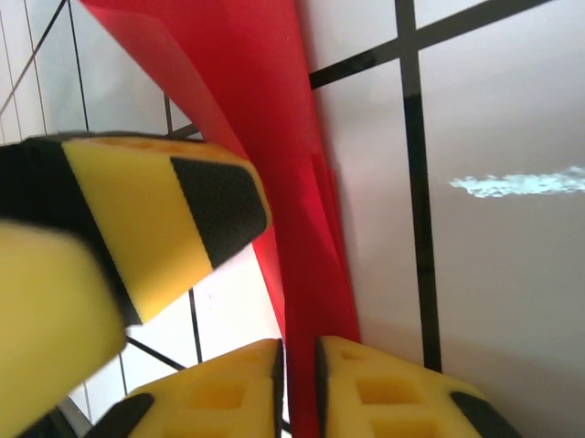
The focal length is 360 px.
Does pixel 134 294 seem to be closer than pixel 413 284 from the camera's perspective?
No

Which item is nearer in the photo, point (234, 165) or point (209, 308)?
point (234, 165)

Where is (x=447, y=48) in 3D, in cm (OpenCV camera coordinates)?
(2.8, -3.2, 6.5)

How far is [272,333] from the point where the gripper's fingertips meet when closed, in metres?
0.021

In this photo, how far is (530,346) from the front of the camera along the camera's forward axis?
62 mm

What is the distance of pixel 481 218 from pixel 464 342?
2.5 centimetres

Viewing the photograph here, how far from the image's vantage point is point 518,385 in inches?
2.53

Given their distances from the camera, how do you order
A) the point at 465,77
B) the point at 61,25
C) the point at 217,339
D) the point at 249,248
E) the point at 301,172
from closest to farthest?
the point at 465,77
the point at 301,172
the point at 249,248
the point at 217,339
the point at 61,25

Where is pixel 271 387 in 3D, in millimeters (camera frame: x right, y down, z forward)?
(-4, 30, 66)

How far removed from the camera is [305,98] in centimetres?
8.4

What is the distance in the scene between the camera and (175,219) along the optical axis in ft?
0.289

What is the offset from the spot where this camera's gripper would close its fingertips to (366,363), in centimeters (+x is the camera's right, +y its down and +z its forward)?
(1.3, -0.6, -2.0)

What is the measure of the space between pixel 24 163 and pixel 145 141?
0.037 metres

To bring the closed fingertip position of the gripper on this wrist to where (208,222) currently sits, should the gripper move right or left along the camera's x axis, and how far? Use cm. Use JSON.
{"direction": "left", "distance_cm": 2.2}

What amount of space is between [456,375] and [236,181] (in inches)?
2.39

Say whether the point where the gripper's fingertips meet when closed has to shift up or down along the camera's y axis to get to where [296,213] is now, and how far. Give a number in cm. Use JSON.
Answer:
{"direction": "up", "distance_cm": 3.7}

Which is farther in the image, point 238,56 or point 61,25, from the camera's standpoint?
point 61,25

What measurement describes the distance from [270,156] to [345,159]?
19 millimetres

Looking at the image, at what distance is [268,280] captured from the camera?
0.104m

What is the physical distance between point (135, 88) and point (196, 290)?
0.093 metres

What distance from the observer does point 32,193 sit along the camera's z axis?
106 millimetres

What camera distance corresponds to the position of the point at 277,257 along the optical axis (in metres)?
0.096

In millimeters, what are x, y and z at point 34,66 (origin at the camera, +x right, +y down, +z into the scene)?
(-201, -122, 279)

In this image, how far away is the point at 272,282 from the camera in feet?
0.336

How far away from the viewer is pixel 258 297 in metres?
0.116

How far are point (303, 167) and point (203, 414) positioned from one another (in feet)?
0.181

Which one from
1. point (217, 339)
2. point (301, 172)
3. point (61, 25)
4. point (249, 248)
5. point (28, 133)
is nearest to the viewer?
point (301, 172)
